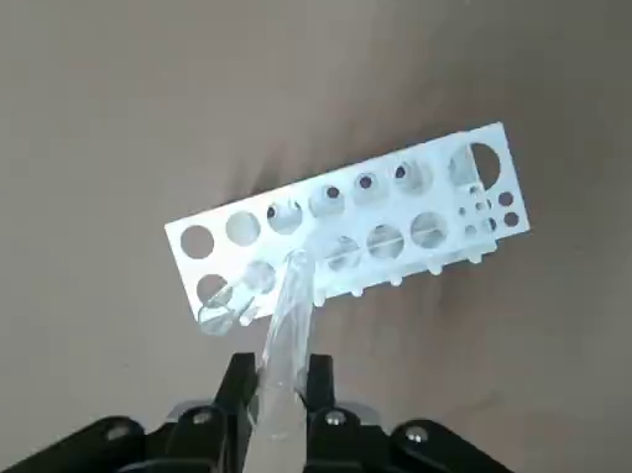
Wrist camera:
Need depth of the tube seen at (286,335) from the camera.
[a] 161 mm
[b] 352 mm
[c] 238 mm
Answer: [a] 161 mm
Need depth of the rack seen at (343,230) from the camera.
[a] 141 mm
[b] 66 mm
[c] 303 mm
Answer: [c] 303 mm
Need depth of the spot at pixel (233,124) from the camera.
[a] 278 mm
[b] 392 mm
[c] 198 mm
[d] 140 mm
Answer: [b] 392 mm
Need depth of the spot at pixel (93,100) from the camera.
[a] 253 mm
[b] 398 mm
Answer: [b] 398 mm
